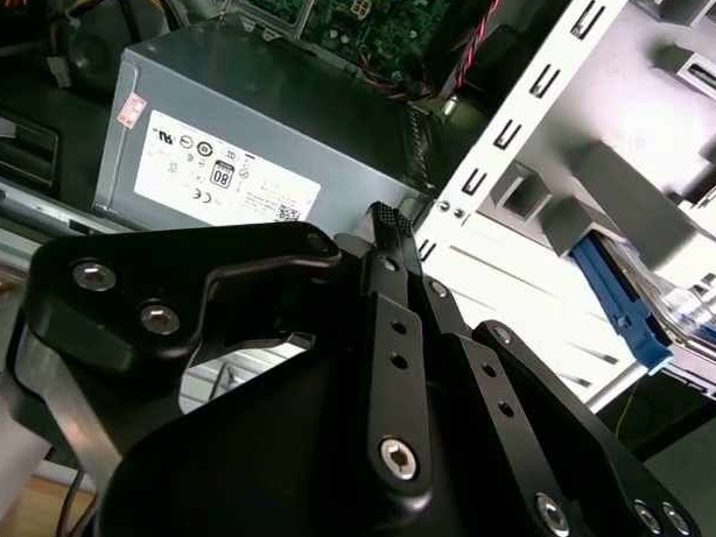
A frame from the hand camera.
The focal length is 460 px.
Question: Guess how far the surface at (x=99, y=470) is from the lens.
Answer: approx. 6.5 cm

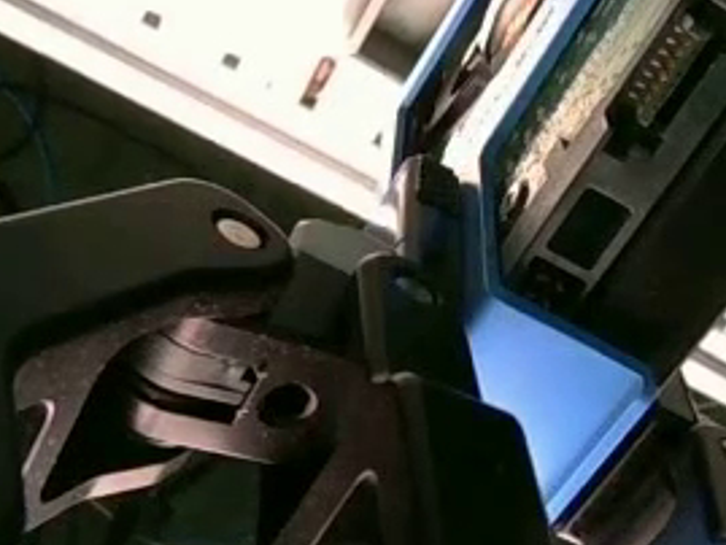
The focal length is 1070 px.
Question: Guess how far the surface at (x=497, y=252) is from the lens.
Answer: approx. 13.8 cm

